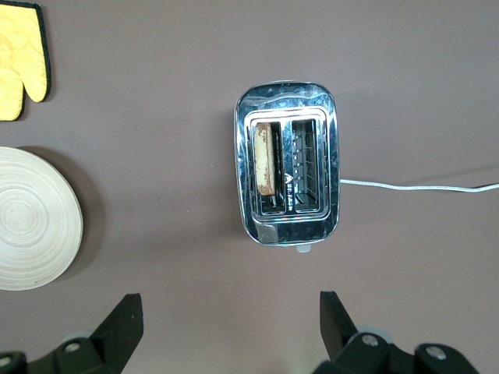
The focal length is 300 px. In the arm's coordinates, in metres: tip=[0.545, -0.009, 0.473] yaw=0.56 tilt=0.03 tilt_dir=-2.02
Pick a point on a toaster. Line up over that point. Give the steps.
Toaster: pixel (284, 120)
Spot straight below the gripper: (248, 200)
Offset right in the picture: about 0.055 m
Offset up in the picture: about 0.120 m
Picture right, in the arm's axes = (cos(yaw), sin(yaw)) = (cos(0.56), sin(0.56)) = (0.847, 0.531)
Picture up, in the arm's axes = (-sin(yaw), cos(yaw)) = (-0.531, 0.847)
Move = offset right * picture right + offset up * picture up = 0.055 * (0.847, 0.531) + 0.120 * (-0.531, 0.847) = (-0.017, 0.131) m
New position = tip + move = (0.545, -0.009) + (-0.017, 0.131) = (0.528, 0.122) m
Distance to move = sqrt((-0.017)^2 + 0.131^2) = 0.132 m
Lined up already (within 0.02 m)? 0.132 >= 0.02, so no
